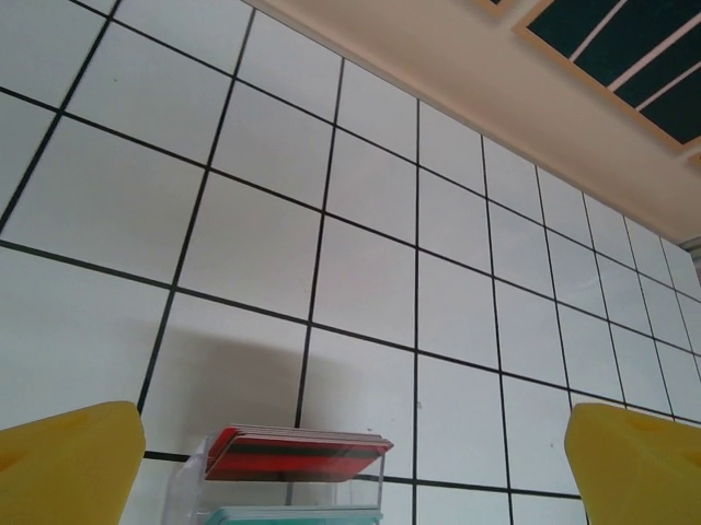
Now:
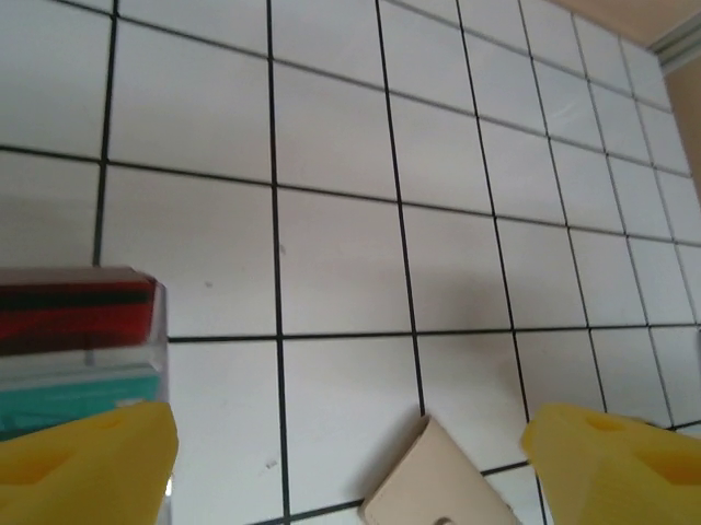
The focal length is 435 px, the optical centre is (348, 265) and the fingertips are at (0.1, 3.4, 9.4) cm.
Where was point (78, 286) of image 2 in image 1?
[350, 445]
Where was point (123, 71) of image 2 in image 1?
[325, 255]
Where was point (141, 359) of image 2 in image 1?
[370, 501]
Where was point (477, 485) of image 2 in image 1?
out of view
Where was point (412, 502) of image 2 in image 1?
out of view
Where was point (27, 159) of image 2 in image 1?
[265, 318]
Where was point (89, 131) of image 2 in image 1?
[302, 300]
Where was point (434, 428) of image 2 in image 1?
out of view
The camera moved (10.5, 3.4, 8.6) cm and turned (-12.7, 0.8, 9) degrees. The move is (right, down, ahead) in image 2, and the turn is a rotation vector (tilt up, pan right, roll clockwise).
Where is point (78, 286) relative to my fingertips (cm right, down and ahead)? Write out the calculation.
Match in image 1: (350, 445)
Lens distortion: small
Corrected for the turn = (350, 445) rotated by (12.7, -0.8, -9) degrees = (363, 338)
Disparity in x = 363 - 78 = 285 px
Pixels from centre = 363 - 348 = 15 px
Depth = (focal length × move right - pixels from centre × move ahead) / disparity = (435 × 10.5 - 15 × 8.6) / 285 = (4567.5 - 129) / 285 = 4438.5 / 285 = 15.6 cm
Right of the camera = (x - centre x) × depth / focal length = (78 - 348) × 15.6 / 435 = -9.7 cm
Down from the camera = (y - centre y) × depth / focal length = (286 - 265) × 15.6 / 435 = 0.8 cm
Offset = (right, down, depth) - fingertips = (-9.7, 0.8, 15.6) - (0.1, 3.4, 9.4) = (-9.8, -2.6, 6.2) cm
Would the fingertips close on that exact spot? no
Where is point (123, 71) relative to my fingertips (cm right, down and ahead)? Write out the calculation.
Match in image 1: (325, 255)
Lens distortion: small
Corrected for the turn = (325, 255) rotated by (12.7, -0.8, -9) degrees = (309, 161)
Disparity in x = 309 - 123 = 186 px
Pixels from centre = 309 - 348 = -39 px
Depth = (focal length × move right - pixels from centre × move ahead) / disparity = (435 × 10.5 - (-39) × 8.6) / 186 = (4567.5 - (-335.4)) / 186 = 4902.9 / 186 = 26.4 cm
Right of the camera ≈ -13.9 cm
Down from the camera ≈ -11.9 cm
Offset = (right, down, depth) - fingertips = (-13.9, -11.9, 26.4) - (0.1, 3.4, 9.4) = (-14.0, -15.3, 17.0) cm
Would the fingertips close on that exact spot? no
